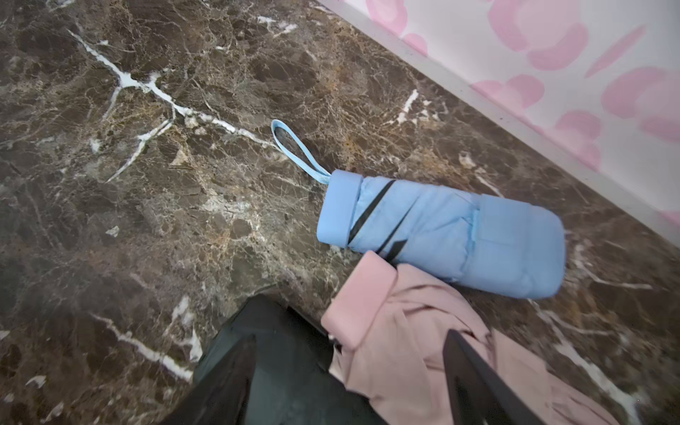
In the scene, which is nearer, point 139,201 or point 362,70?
point 139,201

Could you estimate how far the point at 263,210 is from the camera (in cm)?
19.7

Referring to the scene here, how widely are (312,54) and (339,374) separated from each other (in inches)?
10.22

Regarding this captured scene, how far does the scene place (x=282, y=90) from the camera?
0.23 metres

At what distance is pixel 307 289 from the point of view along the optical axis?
0.18m

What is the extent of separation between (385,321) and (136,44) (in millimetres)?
341

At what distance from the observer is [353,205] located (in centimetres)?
16.8

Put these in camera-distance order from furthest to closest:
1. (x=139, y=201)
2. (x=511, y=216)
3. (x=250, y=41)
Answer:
1. (x=250, y=41)
2. (x=139, y=201)
3. (x=511, y=216)

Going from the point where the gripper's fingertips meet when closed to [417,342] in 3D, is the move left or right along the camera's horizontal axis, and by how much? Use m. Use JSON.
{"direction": "right", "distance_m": 0.034}

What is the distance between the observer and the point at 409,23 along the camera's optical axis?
0.25 m

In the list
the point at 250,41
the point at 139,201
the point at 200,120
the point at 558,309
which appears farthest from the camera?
the point at 250,41

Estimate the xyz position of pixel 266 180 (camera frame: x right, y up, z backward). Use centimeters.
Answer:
(-6.1, 2.6, -20.4)

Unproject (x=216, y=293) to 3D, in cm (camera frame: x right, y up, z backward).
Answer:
(-9.1, -5.7, -17.9)

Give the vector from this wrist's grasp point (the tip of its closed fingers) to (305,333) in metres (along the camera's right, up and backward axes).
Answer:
(-0.025, -0.020, -0.056)

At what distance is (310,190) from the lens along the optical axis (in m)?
0.20

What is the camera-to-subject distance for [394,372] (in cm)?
11.0

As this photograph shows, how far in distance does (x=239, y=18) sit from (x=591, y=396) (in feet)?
1.40

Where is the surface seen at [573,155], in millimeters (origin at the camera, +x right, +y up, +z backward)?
(218, 50, -218)

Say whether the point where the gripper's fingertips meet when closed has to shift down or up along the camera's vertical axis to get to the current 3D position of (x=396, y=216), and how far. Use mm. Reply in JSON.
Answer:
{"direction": "up", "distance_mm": 49}

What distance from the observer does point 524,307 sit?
17.7cm

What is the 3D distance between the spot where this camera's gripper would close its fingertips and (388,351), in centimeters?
3.0

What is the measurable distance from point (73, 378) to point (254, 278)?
0.14 meters

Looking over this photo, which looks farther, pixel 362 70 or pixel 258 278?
pixel 362 70

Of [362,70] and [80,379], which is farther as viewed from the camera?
[362,70]

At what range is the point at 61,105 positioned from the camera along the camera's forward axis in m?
0.23

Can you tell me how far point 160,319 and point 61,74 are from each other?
25.5 centimetres

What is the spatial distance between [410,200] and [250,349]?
12.3cm
